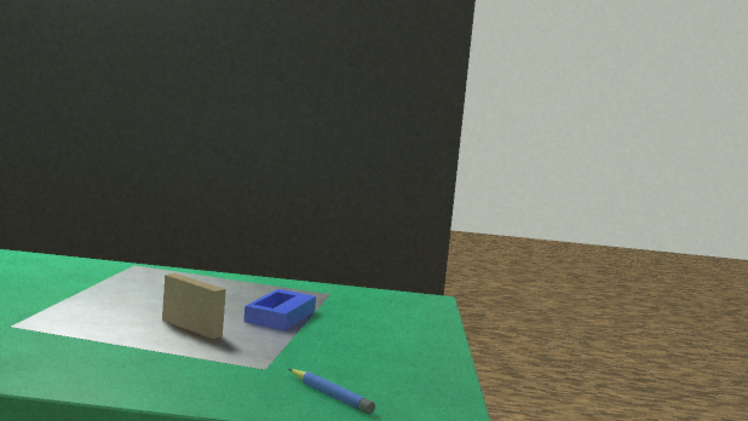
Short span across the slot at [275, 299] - 3 centimetres
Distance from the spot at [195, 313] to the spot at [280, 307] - 12 centimetres
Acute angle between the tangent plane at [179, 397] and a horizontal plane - 0°
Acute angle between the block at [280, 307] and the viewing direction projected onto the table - 17°
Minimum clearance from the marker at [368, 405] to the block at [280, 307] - 15 centimetres
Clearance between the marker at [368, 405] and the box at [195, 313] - 13 centimetres
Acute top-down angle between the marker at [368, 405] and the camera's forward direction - 48°
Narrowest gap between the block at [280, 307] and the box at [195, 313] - 6 centimetres
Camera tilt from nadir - 80°
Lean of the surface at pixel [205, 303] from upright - 0°
